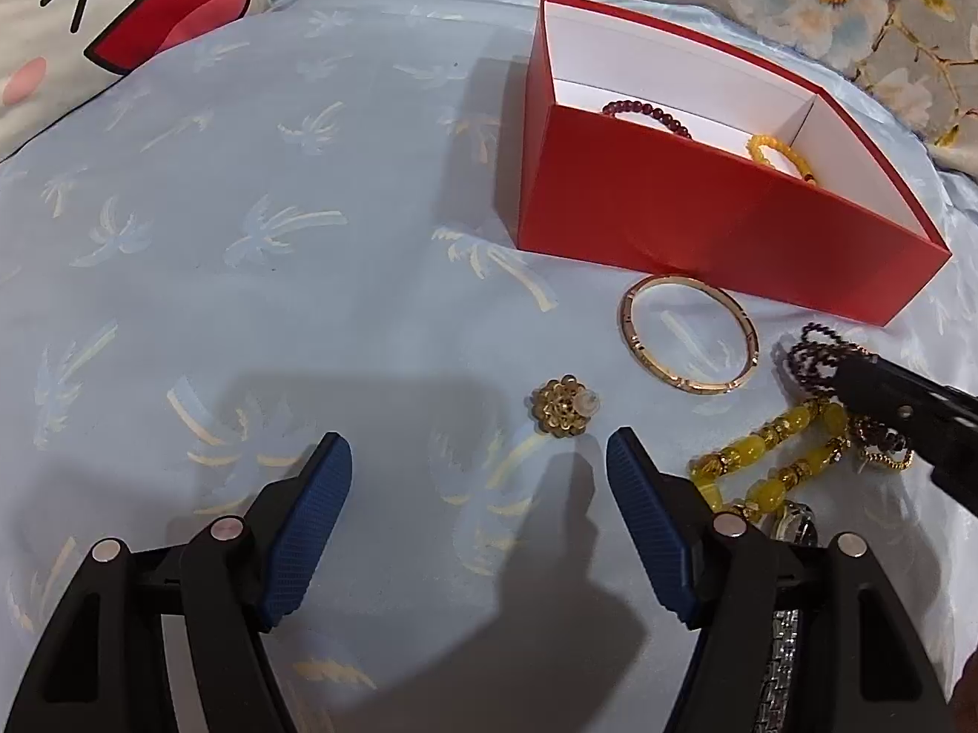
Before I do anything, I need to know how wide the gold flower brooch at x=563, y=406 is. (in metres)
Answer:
around 0.020m
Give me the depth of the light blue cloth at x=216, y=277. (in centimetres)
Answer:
around 15.4cm
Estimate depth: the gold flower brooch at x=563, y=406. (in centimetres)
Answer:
around 13.5cm
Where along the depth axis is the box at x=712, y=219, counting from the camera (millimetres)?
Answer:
around 153mm
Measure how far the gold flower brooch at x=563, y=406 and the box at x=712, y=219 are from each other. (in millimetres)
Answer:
around 91mm
